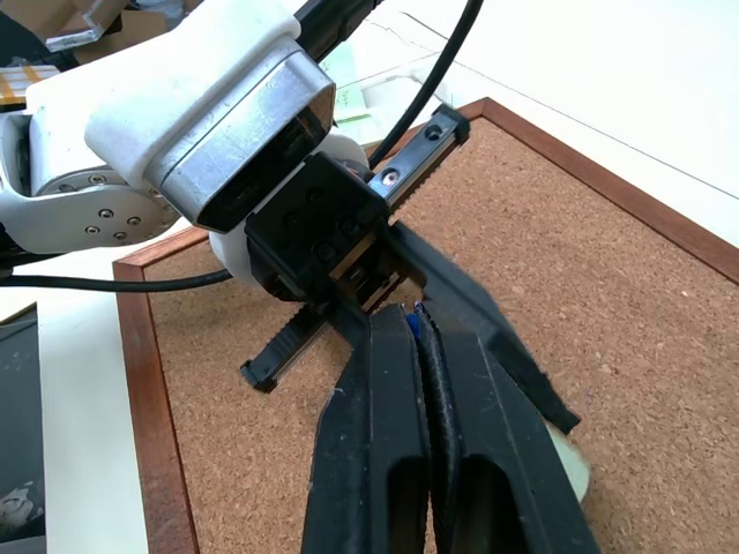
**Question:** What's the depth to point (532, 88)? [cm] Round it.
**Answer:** 36 cm

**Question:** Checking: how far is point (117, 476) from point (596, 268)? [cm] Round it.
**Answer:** 25 cm

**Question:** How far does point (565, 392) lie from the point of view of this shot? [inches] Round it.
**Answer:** 7 in

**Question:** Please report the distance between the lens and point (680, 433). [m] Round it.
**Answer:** 0.17 m

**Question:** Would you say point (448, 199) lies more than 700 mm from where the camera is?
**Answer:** no

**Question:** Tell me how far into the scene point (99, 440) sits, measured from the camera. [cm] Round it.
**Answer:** 22 cm

